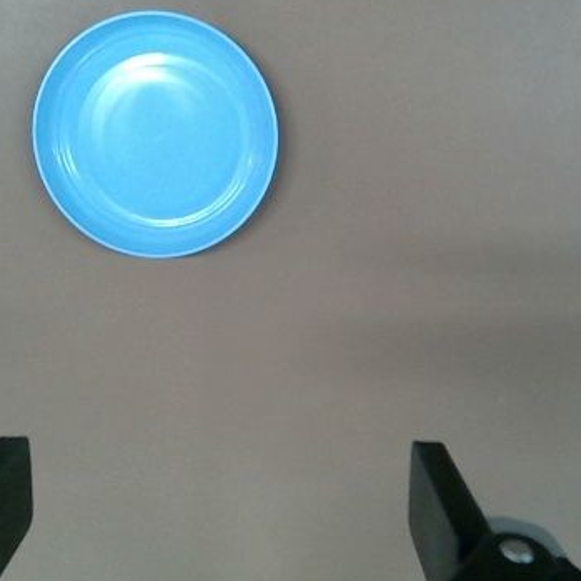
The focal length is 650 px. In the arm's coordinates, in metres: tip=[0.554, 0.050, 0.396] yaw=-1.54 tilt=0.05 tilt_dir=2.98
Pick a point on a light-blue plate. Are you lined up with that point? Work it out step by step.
Light-blue plate: pixel (153, 134)
Spot straight below the gripper: (256, 213)
Offset right in the image ≈ -0.084 m
Offset up in the image ≈ 0.069 m
Image right, in the arm's axes = (cos(yaw), sin(yaw)) = (cos(-1.54), sin(-1.54)) = (0.031, -1.000)
Image up, in the arm's axes = (-sin(yaw), cos(yaw)) = (1.000, 0.031)
Move = offset right × image right + offset up × image up = -0.084 × (0.031, -1.000) + 0.069 × (1.000, 0.031) = (0.066, 0.086) m
New position = tip + move = (0.554, 0.050) + (0.066, 0.086) = (0.620, 0.136) m
Distance to move = √(0.066² + 0.086²) = 0.108 m
Lined up (within 0.02 m)? 0.108 ≥ 0.02, so no
